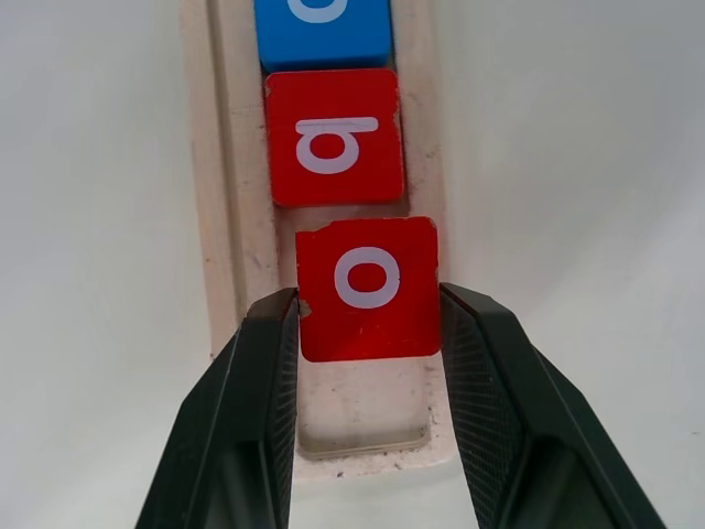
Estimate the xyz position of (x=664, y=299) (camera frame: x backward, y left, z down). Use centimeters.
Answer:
(-13.0, -9.7, 1.1)

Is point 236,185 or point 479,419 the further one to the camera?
point 236,185

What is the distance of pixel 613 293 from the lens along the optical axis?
0.424ft

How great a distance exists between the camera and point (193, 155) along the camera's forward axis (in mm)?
117

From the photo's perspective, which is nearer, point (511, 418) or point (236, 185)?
point (511, 418)

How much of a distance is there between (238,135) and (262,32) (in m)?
0.03

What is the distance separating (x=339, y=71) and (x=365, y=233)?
44 mm

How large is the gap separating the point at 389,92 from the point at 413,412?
0.09 metres

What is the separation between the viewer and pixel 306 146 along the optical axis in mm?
109

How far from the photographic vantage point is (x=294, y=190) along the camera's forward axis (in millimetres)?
110

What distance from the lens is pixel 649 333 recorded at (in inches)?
5.14

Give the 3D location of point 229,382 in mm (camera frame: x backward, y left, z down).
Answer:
(-65, 17, 18)

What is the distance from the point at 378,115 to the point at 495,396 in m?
0.07

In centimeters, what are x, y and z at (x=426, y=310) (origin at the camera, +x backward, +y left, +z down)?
(-9.7, -1.8, 1.0)

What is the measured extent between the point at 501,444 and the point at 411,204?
7.0 cm

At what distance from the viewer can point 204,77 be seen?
0.377 ft

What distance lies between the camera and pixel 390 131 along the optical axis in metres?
0.11

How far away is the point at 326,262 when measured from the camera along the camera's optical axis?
0.318ft

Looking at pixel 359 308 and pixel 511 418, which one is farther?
pixel 359 308

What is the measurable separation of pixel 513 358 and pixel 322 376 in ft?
0.21

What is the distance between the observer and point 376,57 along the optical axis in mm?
111
